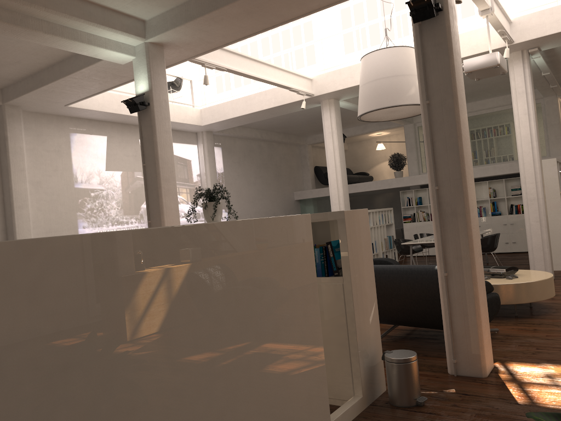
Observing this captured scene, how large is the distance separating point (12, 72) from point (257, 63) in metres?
4.97

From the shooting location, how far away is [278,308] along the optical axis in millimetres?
3666

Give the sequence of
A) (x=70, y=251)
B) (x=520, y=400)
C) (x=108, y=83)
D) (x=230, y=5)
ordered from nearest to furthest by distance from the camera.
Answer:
(x=70, y=251), (x=520, y=400), (x=230, y=5), (x=108, y=83)

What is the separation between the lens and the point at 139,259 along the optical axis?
105 inches

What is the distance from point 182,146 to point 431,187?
11.3 m

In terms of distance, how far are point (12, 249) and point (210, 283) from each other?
1.25 meters

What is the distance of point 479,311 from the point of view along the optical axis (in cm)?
518

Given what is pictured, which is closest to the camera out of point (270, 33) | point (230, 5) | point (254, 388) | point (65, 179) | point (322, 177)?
point (254, 388)

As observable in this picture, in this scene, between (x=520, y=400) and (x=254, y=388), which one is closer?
(x=254, y=388)

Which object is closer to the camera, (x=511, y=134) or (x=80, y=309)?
(x=80, y=309)

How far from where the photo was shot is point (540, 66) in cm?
1161

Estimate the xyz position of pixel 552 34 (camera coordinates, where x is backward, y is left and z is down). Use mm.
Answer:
(-9535, -5338, -3457)

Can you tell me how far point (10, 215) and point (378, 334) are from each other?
29.6 ft

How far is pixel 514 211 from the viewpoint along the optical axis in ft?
53.0

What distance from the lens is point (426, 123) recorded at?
212 inches

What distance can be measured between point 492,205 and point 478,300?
12477mm

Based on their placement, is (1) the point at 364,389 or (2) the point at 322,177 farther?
(2) the point at 322,177

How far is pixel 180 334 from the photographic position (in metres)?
2.85

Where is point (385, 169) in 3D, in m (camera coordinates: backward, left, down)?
(-23.27, -5.03, -1.96)

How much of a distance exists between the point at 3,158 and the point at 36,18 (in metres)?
5.10

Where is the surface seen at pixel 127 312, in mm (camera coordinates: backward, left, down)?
(-2567, 806, 537)

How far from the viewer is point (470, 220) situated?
5200mm

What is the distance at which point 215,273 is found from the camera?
3134 millimetres
